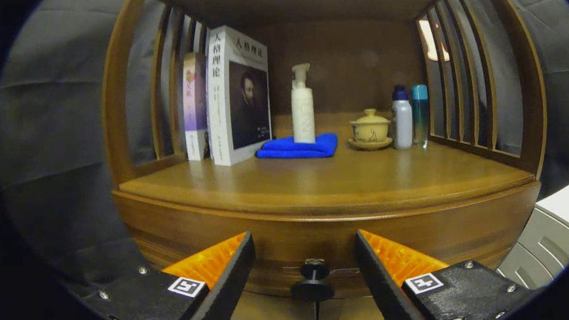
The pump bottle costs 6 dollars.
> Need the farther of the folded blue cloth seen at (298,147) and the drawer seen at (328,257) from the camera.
The folded blue cloth
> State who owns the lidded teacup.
Can't tell from the photo
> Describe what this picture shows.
A gripper with orange pads faces a wooden cabinet whose shelf holds books, a white pump bottle on a blue cloth, a lidded yellow teacup and two small bottles.
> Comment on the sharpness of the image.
Slightly soft, but objects are clear
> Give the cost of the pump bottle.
6 dollars
